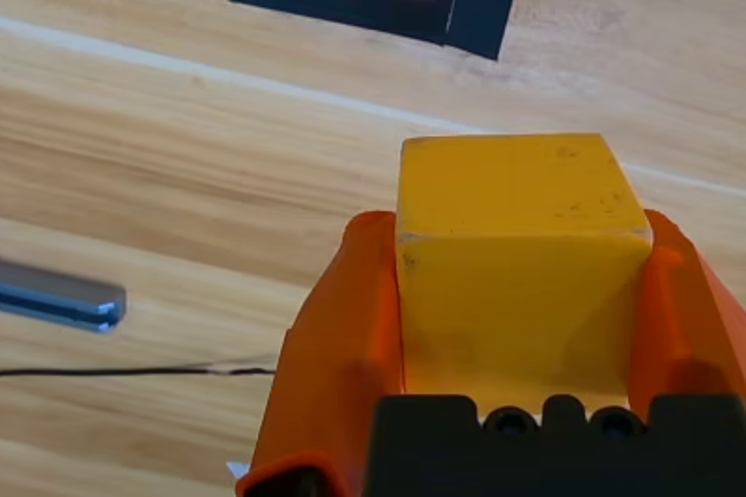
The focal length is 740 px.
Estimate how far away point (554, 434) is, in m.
0.078
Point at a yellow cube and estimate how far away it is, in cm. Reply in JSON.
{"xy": [524, 230], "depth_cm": 12.1}
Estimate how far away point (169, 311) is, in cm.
33.2
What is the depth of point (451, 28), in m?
0.263
